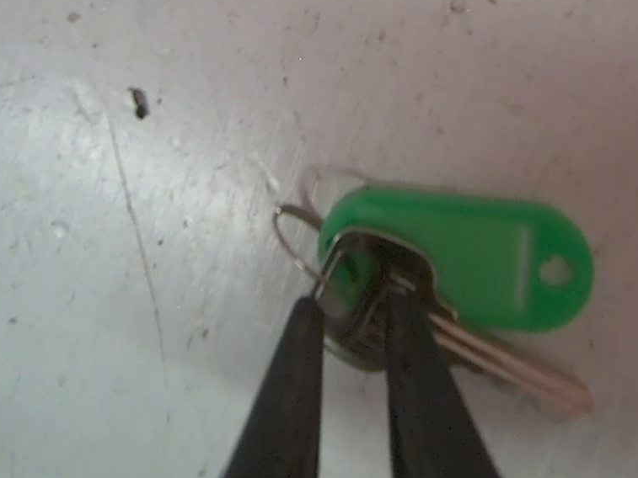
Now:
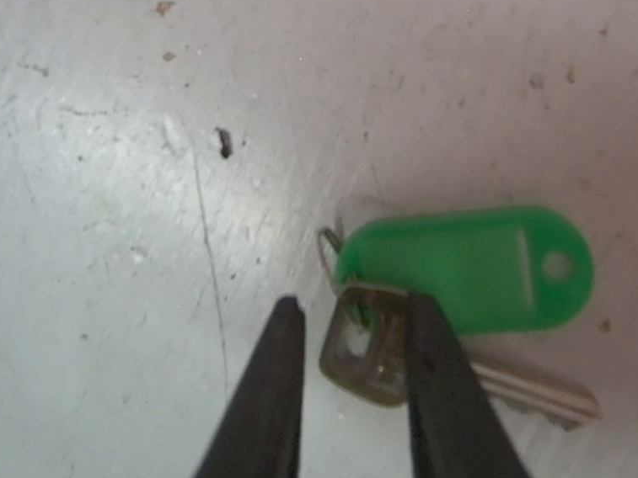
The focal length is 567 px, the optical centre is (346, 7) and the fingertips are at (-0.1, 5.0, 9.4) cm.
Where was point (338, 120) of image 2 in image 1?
[255, 67]
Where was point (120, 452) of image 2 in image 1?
[61, 436]
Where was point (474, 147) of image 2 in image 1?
[398, 82]
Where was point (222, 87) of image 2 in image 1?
[131, 44]
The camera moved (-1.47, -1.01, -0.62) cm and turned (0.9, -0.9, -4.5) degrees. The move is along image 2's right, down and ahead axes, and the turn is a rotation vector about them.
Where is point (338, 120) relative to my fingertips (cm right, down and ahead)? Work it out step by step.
In image 1: (255, 67)
Lens distortion: small
Without the rotation = (255, 67) rotated by (-0.9, 0.9, 4.5) degrees = (259, 69)
Disparity in x = 259 - 338 = -79 px
Pixels from centre = 259 - 346 = -87 px
Depth = (focal length × move right - pixels from centre × move ahead) / disparity = (567 × (-1.47) - (-87) × (-0.62)) / (-79) = (-833.49 - 53.94) / (-79) = -887.43 / (-79) = 11.2 cm
Right of the camera = (x - centre x) × depth / focal length = (338 - 346) × 11.2 / 567 = -0.2 cm
Down from the camera = (y - centre y) × depth / focal length = (120 - 7) × 11.2 / 567 = 2.2 cm
From the fingertips = (right, down, depth) - fingertips = (-0.2, 2.2, 11.2) - (-0.1, 5.0, 9.4) = (-0.1, -2.8, 1.8) cm
Would closing now pinch that exact spot? no
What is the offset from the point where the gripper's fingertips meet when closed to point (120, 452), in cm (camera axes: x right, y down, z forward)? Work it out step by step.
In image 1: (61, 436)
Lens distortion: small
Without the rotation = (61, 436) rotated by (-0.9, 0.9, 4.5) degrees = (36, 423)
Disparity in x = 36 - 120 = -84 px
Pixels from centre = 36 - 346 = -310 px
Depth = (focal length × move right - pixels from centre × move ahead) / disparity = (567 × (-1.47) - (-310) × (-0.62)) / (-84) = (-833.49 - 192.2) / (-84) = -1025.69 / (-84) = 12.2 cm
Right of the camera ≈ -4.8 cm
Down from the camera ≈ 9.0 cm
From the fingertips = (right, down, depth) - fingertips = (-4.8, 9.0, 12.2) - (-0.1, 5.0, 9.4) = (-4.7, 4.0, 2.8) cm
Would closing now pinch that exact spot? no
